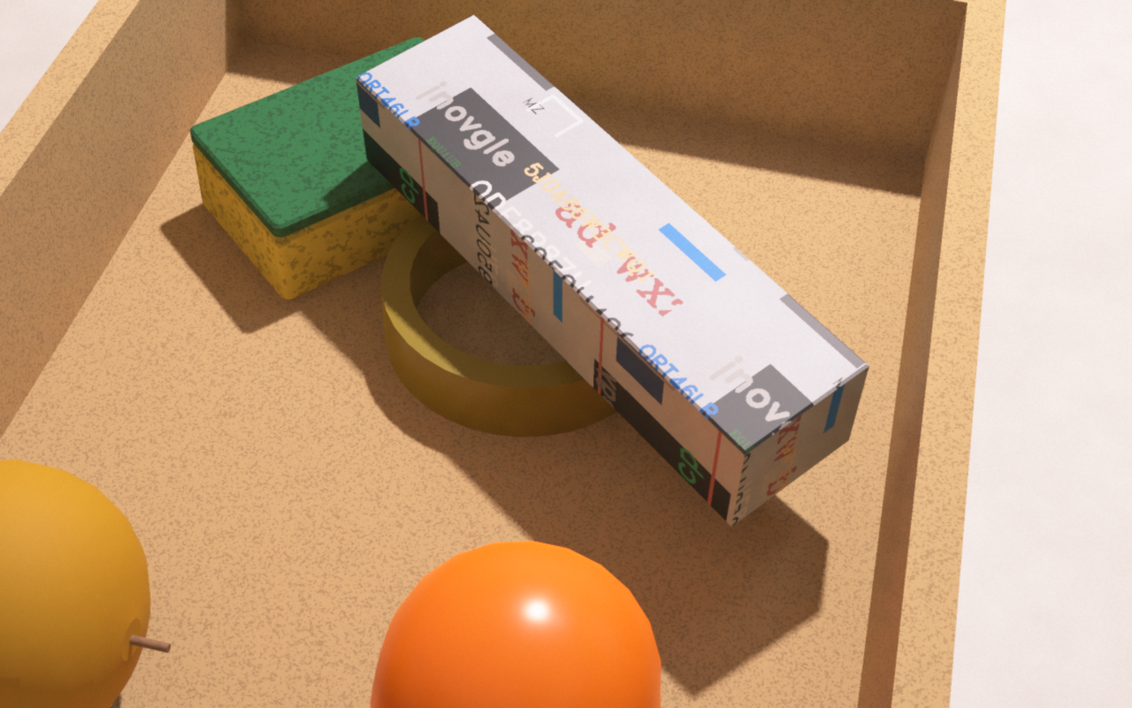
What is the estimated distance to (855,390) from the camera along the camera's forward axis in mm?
451

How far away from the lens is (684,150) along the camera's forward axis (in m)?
0.608

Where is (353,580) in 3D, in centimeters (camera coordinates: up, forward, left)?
(-6.7, 47.1, 6.3)

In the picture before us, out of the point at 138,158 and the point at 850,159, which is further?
the point at 850,159

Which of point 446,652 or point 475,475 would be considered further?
point 475,475

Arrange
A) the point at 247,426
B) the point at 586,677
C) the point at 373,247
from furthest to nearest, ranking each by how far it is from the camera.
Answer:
the point at 373,247
the point at 247,426
the point at 586,677

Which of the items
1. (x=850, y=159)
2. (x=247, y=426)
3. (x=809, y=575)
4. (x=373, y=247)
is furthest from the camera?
(x=850, y=159)

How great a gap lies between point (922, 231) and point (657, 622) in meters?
0.178

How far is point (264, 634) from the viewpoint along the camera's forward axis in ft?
1.501

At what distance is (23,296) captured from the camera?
1.635 ft

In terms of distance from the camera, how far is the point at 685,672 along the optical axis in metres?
0.454

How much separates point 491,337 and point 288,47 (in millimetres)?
178

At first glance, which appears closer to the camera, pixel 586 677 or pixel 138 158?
pixel 586 677

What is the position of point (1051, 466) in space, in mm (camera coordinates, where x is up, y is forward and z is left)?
(-36, 514, -156)

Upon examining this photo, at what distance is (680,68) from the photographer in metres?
0.605

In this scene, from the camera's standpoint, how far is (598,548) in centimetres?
48.2

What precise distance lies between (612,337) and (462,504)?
7.7cm

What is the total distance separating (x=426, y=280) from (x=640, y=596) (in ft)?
0.466

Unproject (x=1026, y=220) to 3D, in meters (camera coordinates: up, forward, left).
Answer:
(0.049, 0.593, -0.171)

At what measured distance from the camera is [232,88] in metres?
0.623

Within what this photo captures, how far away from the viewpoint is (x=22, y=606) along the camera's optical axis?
1.249 feet

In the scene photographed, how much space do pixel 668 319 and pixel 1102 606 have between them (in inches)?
6.27

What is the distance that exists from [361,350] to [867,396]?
0.169 metres
